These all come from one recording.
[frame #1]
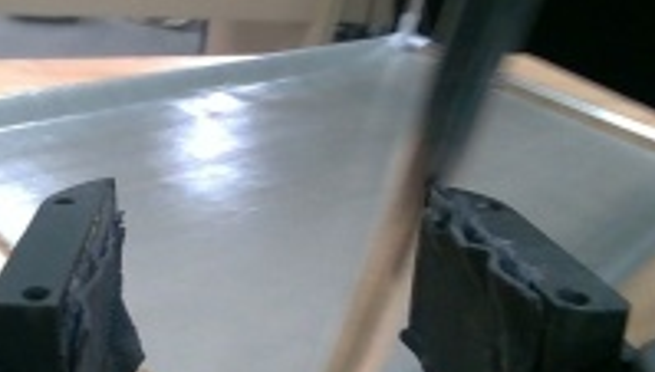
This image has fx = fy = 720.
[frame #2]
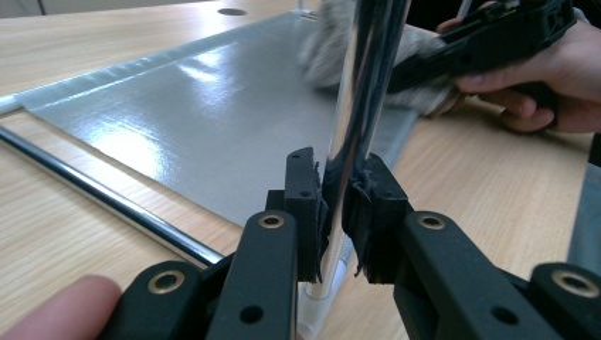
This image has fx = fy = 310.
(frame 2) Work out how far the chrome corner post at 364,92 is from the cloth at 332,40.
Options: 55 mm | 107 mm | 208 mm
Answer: 208 mm
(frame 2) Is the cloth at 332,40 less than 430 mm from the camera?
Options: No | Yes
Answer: Yes
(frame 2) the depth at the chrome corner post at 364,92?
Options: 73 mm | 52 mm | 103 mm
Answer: 73 mm
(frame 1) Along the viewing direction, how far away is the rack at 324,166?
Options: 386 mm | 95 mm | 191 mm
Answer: 386 mm
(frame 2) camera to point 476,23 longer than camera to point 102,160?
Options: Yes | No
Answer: Yes
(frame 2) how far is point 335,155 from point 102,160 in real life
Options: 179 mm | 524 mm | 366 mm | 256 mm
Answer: 179 mm
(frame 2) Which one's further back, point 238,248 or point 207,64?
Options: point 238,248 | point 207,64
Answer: point 207,64
